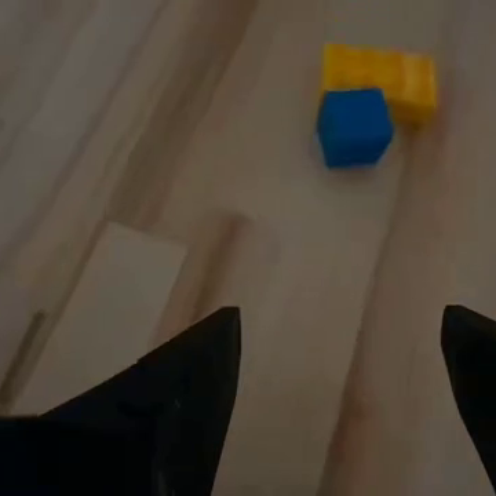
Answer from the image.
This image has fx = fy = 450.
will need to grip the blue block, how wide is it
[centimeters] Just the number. 4.0
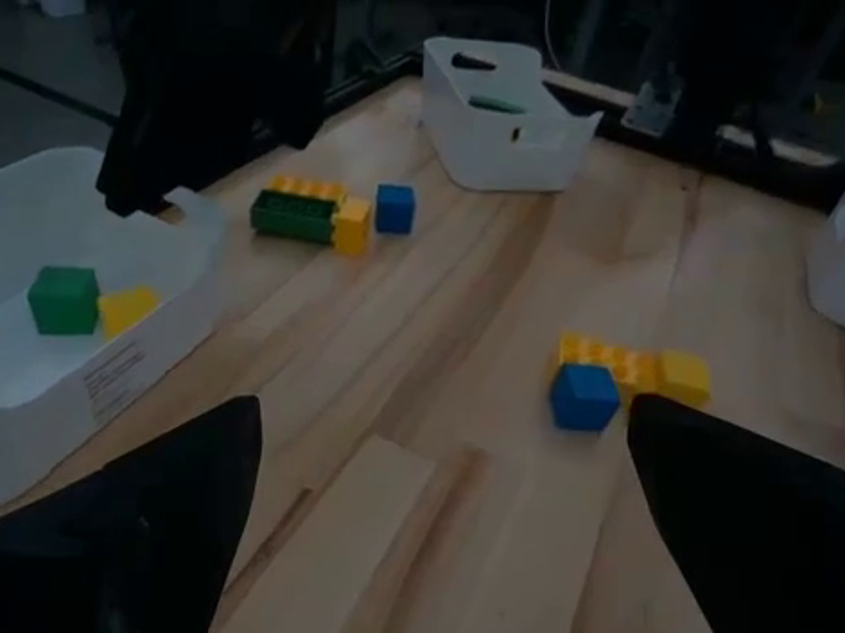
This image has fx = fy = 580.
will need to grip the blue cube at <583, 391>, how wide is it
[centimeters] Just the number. 4.0
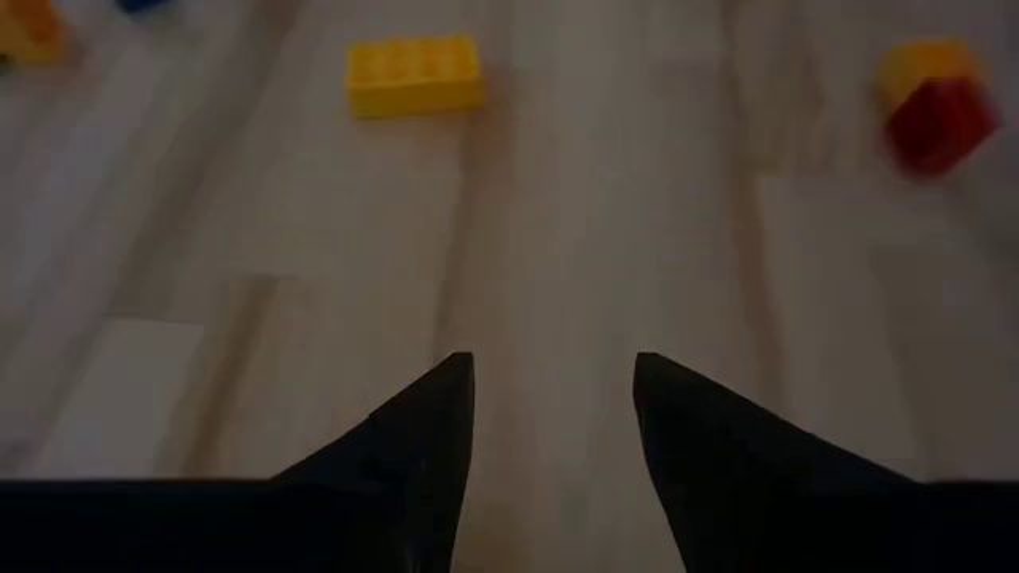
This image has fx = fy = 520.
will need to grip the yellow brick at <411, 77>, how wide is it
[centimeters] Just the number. 3.6
